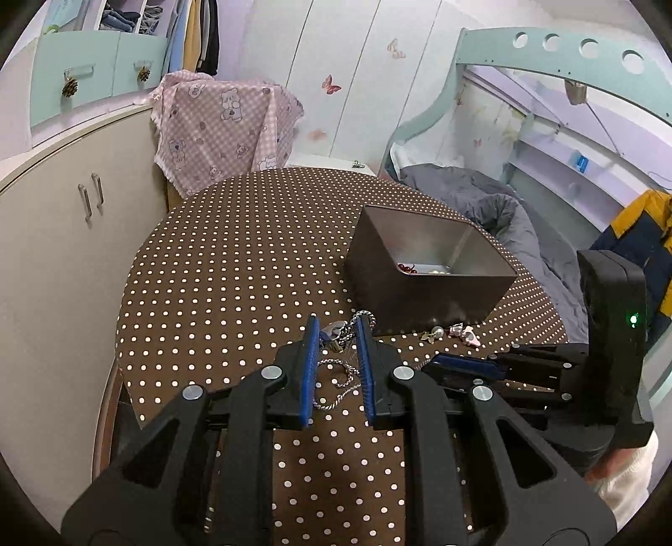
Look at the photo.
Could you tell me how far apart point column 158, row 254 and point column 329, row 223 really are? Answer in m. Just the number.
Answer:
0.201
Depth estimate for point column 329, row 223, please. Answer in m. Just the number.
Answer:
0.320
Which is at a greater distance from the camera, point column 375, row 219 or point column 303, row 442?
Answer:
point column 375, row 219
